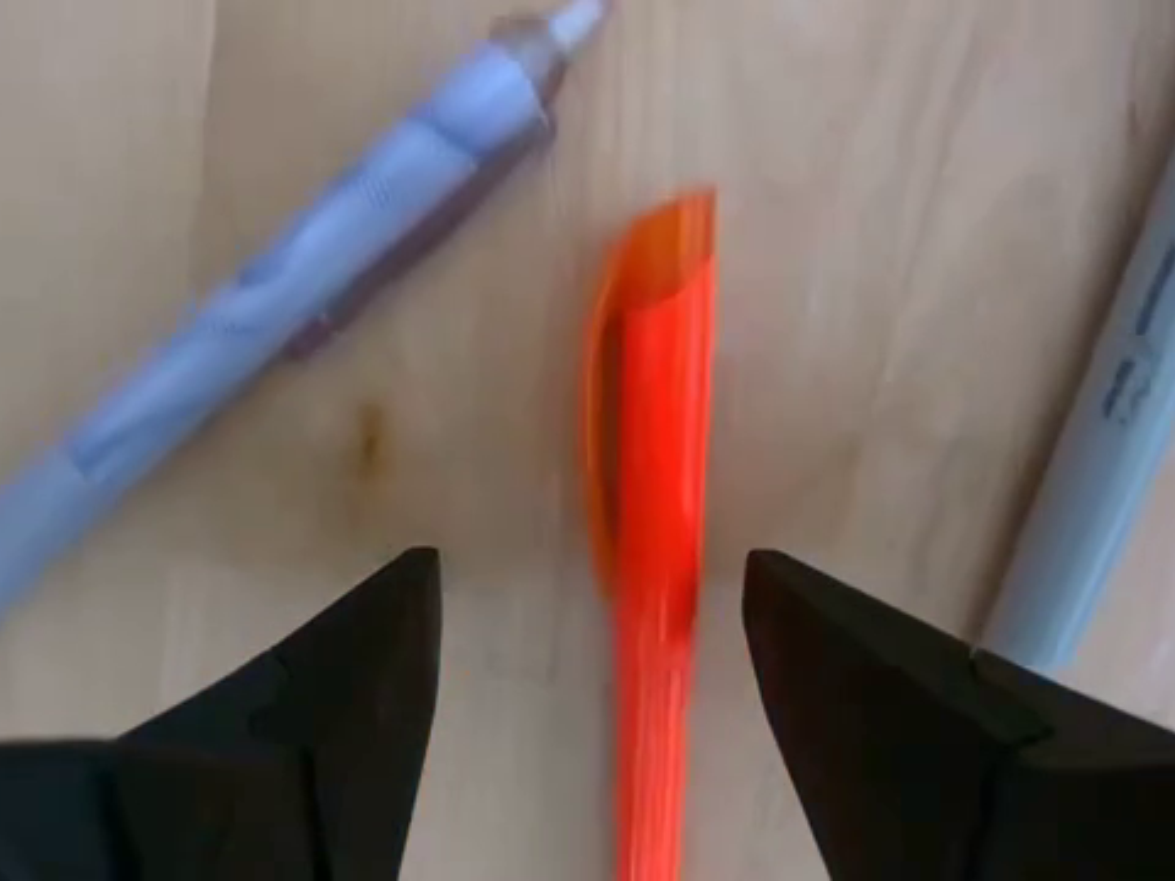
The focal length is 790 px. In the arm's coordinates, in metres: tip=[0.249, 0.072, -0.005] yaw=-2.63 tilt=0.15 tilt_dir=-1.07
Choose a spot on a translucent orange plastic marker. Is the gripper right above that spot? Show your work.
Translucent orange plastic marker: at (654, 493)
Spot straight below the gripper: (585, 564)
Offset right in the picture ≈ 0.009 m
Offset up in the picture ≈ 0.012 m
Picture right, in the arm's axes = (cos(yaw), sin(yaw)) = (cos(-2.63), sin(-2.63)) = (-0.872, -0.490)
Picture up, in the arm's axes = (-sin(yaw), cos(yaw)) = (0.490, -0.872)
Move = offset right × picture right + offset up × picture up = 0.009 × (-0.872, -0.490) + 0.012 × (0.490, -0.872) = (-0.002, -0.015) m
New position = tip + move = (0.249, 0.072) + (-0.002, -0.015) = (0.247, 0.057) m
Distance to move = √((-0.002)² + (-0.015)²) = 0.015 m
Lined up (within 0.02 m)? 0.015 < 0.02, so yes
